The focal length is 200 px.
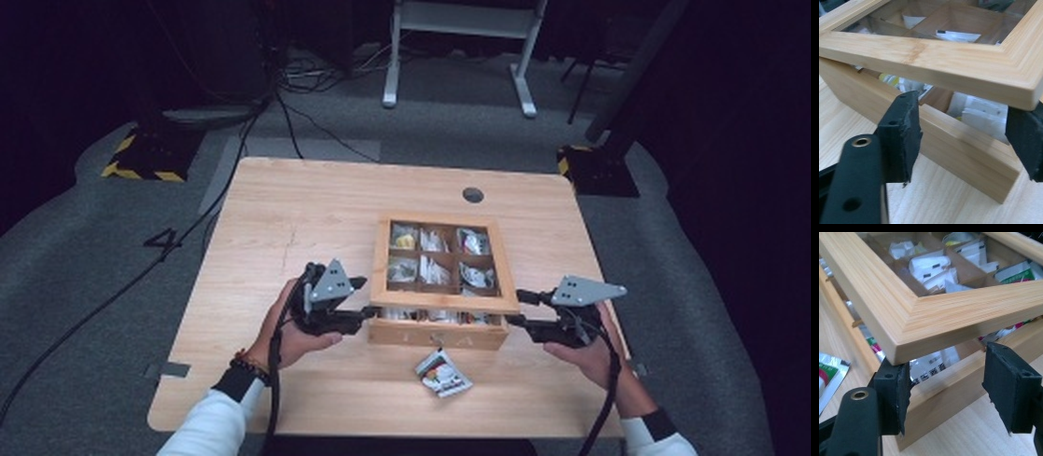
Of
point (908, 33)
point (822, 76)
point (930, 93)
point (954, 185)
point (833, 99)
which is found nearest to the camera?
point (930, 93)

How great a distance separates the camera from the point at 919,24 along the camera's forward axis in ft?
0.718

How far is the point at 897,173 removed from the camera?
0.081 m

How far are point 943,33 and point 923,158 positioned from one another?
13.5cm

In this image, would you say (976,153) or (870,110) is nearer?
(976,153)

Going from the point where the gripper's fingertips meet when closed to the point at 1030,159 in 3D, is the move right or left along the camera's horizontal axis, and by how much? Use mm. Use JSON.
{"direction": "right", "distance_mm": 21}

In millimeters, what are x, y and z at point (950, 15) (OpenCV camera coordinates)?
(24, -118, 245)

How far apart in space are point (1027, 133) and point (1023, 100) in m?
0.015

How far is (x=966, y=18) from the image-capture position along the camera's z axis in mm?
237

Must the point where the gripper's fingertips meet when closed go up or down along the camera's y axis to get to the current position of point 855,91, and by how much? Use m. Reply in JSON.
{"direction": "up", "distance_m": 0.021}

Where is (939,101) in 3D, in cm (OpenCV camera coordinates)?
(0.8, -0.9, 17.1)

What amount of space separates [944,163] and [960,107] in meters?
0.054

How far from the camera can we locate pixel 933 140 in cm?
15.8

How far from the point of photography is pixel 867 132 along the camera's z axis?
23.5 cm

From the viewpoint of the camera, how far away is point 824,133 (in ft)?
0.797

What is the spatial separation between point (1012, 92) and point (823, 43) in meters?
0.173

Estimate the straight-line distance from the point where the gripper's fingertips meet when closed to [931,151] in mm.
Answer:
81

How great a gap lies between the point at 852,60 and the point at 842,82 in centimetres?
5.8

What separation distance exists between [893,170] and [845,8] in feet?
1.510

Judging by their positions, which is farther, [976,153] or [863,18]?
[863,18]

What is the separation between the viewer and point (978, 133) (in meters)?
0.127

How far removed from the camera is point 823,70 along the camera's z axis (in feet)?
0.712

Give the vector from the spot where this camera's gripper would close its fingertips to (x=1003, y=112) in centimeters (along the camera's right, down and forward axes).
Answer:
(3.3, -0.2, 3.5)

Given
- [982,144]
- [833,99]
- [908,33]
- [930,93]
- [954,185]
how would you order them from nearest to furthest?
1. [982,144]
2. [930,93]
3. [954,185]
4. [908,33]
5. [833,99]

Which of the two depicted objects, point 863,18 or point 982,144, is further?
point 863,18

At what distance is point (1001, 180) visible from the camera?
0.430 ft

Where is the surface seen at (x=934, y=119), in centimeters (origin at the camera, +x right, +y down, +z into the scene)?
(0.3, 0.5, 14.0)
